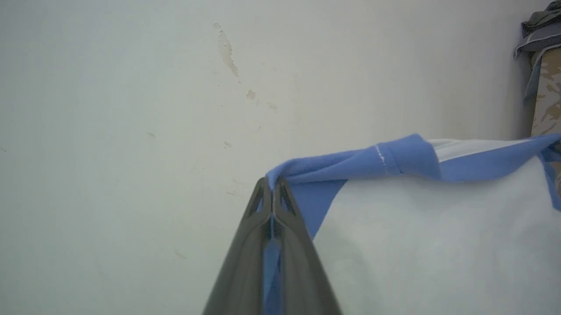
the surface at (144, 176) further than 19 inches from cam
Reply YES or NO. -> NO
